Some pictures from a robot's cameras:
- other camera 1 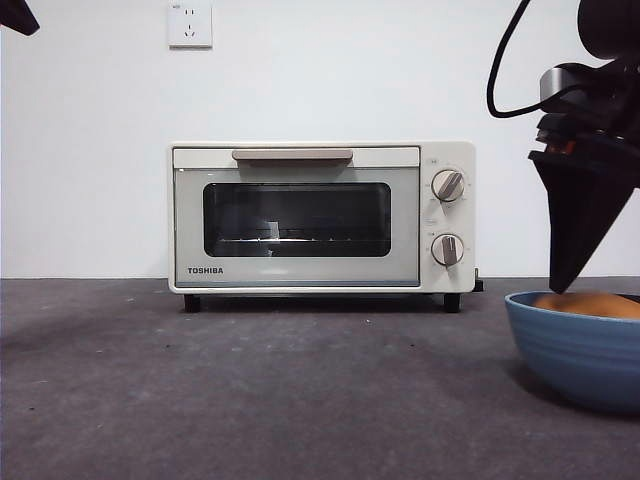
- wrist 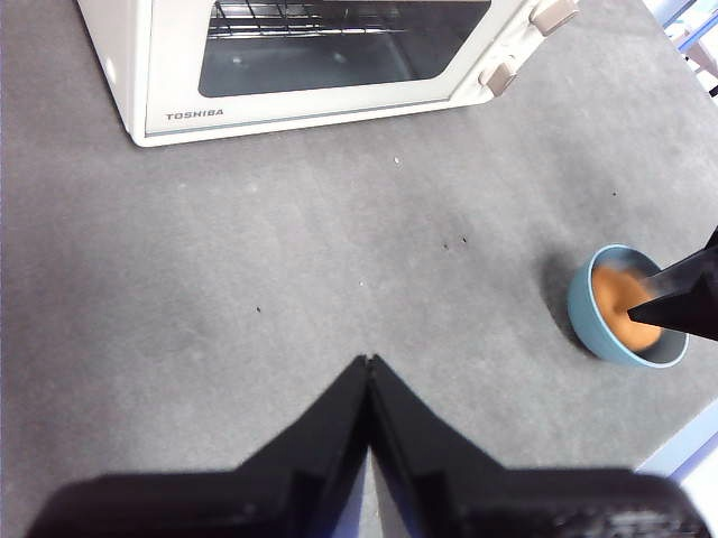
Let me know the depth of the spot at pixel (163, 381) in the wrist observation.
~33.6 cm.
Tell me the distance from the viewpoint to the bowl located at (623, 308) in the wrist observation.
~46.4 cm.
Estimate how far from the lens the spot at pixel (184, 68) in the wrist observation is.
~31.4 cm.
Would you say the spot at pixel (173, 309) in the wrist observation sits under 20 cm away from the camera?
No.
